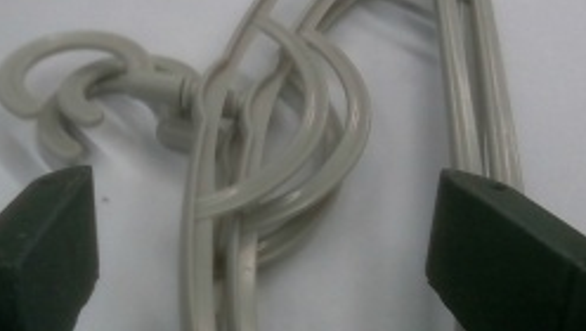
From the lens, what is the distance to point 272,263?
0.20m

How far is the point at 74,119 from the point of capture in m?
0.21

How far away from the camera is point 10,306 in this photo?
0.06 meters

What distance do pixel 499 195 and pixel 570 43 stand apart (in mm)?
276

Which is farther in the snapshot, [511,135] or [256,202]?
[511,135]

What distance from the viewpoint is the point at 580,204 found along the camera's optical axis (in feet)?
0.80

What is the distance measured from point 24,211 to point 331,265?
141mm

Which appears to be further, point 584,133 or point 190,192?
point 584,133

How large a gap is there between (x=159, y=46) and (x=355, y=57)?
10.5 centimetres

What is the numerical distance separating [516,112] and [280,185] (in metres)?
0.15

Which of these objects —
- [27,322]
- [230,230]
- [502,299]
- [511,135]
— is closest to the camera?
[27,322]

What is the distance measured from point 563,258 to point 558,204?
18.4 cm

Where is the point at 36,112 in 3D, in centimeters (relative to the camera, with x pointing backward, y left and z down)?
(-21.7, 11.5, -2.4)

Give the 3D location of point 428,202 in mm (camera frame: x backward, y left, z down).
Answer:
(-231, -57, 16)

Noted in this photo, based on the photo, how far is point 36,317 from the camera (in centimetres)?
6.8

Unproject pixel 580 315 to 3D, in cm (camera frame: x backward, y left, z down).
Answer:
(-7.5, -3.8, 2.0)

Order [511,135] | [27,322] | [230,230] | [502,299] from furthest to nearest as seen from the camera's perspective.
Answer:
[511,135], [230,230], [502,299], [27,322]

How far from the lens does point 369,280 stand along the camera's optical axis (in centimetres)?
20.1

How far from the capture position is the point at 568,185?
251mm

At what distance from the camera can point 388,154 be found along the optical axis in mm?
244

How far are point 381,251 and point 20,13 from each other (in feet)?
0.73

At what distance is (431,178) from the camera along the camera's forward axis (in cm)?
23.9

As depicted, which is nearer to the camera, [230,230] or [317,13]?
[230,230]
